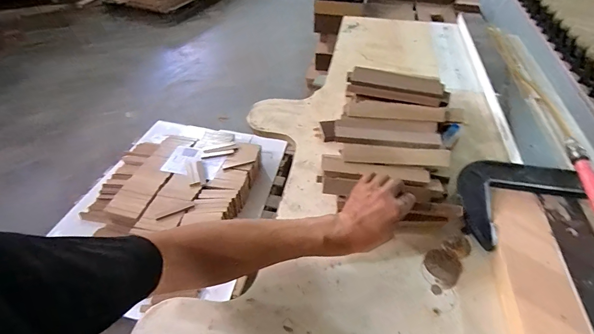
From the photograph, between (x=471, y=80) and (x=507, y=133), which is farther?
(x=471, y=80)

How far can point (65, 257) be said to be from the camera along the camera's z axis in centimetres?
27.6

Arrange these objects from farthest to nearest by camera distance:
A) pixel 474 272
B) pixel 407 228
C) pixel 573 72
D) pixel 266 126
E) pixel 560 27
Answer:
pixel 560 27 → pixel 573 72 → pixel 266 126 → pixel 407 228 → pixel 474 272

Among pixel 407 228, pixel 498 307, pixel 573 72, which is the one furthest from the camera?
pixel 573 72

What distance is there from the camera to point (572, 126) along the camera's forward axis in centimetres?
83.6

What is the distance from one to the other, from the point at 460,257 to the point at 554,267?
11.9 cm

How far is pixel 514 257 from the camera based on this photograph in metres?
0.50

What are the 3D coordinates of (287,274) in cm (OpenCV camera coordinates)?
(-1.4, 16.1, 50.4)

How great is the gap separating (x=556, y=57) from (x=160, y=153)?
2.11 metres

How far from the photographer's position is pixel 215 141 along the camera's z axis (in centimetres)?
201.2

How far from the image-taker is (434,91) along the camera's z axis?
664mm

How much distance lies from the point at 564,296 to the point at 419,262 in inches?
7.15

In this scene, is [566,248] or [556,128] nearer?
[566,248]

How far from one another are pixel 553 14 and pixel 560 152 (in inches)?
59.41

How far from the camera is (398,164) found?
1.926 feet

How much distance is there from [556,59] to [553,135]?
47.64 inches

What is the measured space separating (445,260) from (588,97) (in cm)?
132.2

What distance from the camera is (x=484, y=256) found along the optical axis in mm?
522

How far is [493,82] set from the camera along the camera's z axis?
2.850 ft

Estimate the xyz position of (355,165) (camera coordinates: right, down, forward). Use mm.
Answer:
(102, -3, 591)

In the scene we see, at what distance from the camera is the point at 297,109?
0.83m

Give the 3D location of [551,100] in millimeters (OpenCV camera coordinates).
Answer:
(689, -181, 912)

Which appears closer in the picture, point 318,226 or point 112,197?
point 318,226
